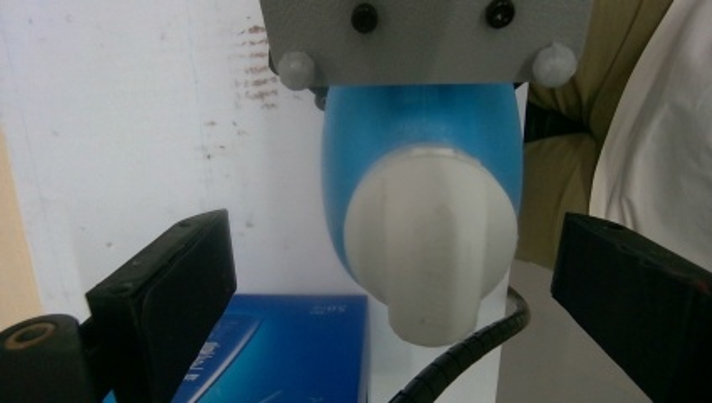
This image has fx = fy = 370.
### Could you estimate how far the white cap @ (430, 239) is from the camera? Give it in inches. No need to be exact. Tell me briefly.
In this image, the depth of the white cap @ (430, 239) is roughly 2 in.

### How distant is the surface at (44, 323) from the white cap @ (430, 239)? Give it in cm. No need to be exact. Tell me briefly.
The 3D distance between the white cap @ (430, 239) and the surface at (44, 323) comes to 8 cm.

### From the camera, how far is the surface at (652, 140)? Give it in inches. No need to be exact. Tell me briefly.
The surface at (652, 140) is at a depth of 14 in.

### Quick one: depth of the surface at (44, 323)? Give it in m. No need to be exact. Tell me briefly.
Seen from the camera, the surface at (44, 323) lies at a depth of 0.07 m.

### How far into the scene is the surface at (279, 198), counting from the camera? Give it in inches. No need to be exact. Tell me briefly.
The depth of the surface at (279, 198) is 14 in.

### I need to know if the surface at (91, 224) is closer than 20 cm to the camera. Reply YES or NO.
NO

